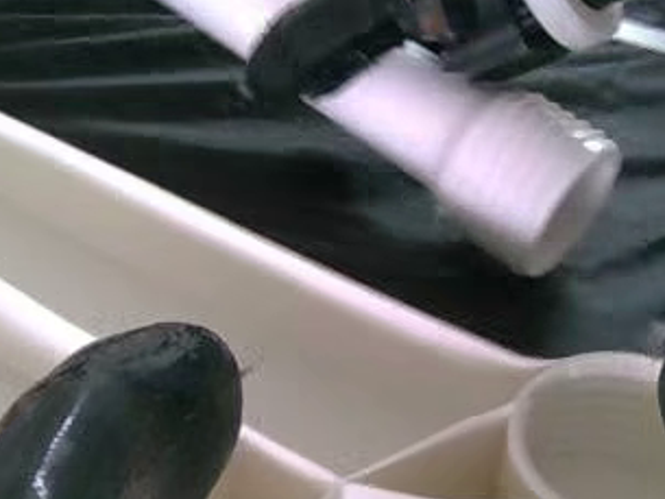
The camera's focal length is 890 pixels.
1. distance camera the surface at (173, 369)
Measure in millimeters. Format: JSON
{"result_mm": 87}
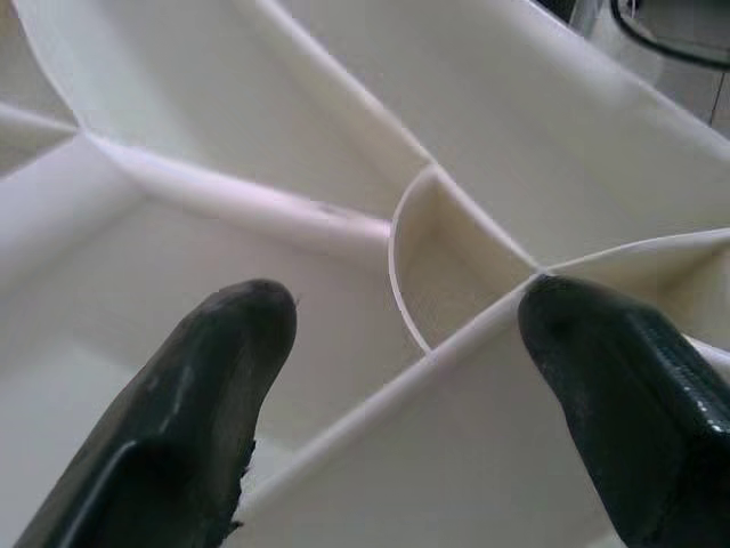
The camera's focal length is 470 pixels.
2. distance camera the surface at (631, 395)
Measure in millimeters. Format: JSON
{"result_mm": 65}
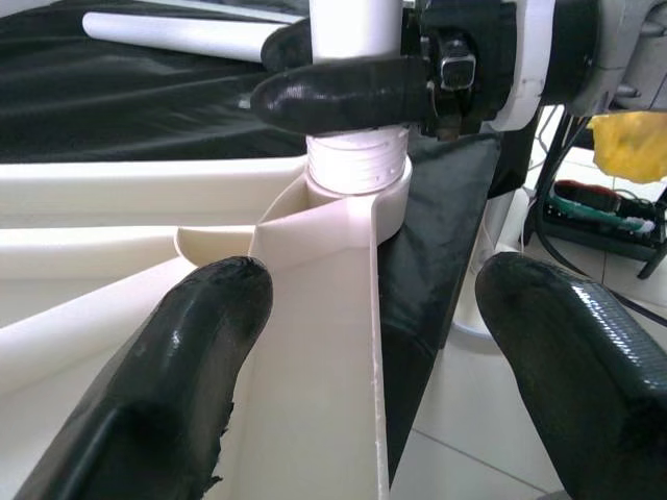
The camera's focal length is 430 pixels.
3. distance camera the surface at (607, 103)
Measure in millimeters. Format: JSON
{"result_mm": 159}
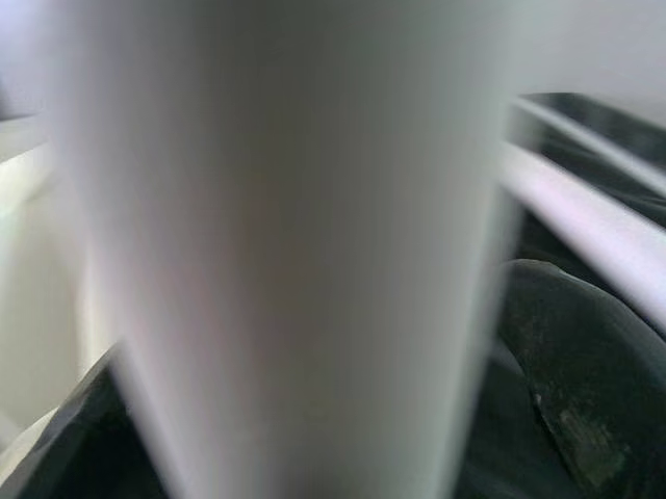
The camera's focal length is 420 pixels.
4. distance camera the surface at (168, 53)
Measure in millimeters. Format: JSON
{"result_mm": 67}
